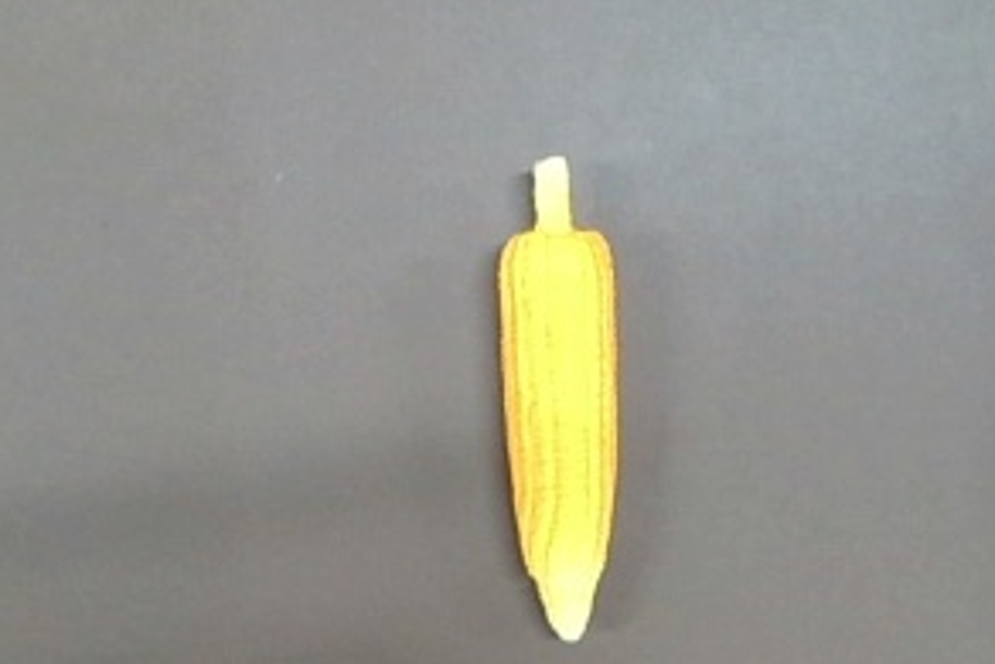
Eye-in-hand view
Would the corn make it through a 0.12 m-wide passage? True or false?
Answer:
True
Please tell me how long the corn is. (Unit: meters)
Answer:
0.21
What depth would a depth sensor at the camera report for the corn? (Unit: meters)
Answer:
0.54
